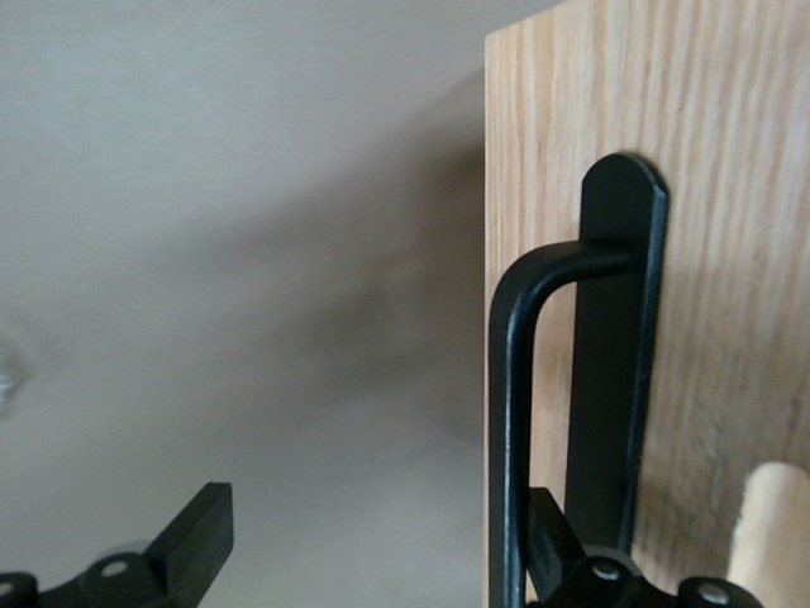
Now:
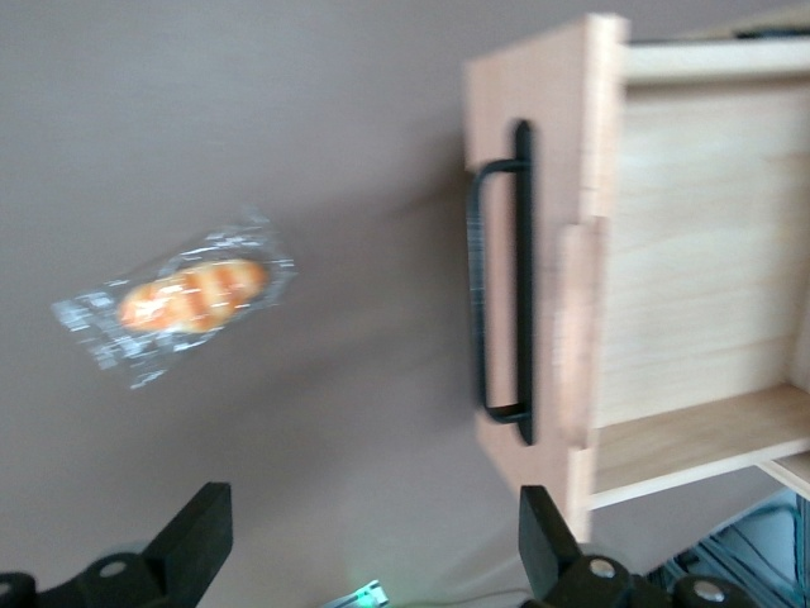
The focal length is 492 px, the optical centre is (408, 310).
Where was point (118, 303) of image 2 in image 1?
out of view
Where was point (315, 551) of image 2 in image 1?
out of view
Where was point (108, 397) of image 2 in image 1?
out of view
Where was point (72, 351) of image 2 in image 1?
out of view
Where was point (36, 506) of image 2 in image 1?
out of view
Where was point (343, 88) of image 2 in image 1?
[62, 110]
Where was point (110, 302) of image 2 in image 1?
out of view
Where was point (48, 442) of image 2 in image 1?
out of view
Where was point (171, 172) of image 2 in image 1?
out of view
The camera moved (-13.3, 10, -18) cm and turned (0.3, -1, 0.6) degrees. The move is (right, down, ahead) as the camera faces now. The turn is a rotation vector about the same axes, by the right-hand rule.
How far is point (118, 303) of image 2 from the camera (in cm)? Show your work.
Same point in image 1: out of view, so can't triangulate
Estimated depth ≈ 46.0 cm
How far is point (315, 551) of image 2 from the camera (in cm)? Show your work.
Same point in image 1: out of view, so can't triangulate
Estimated depth ≈ 61.8 cm
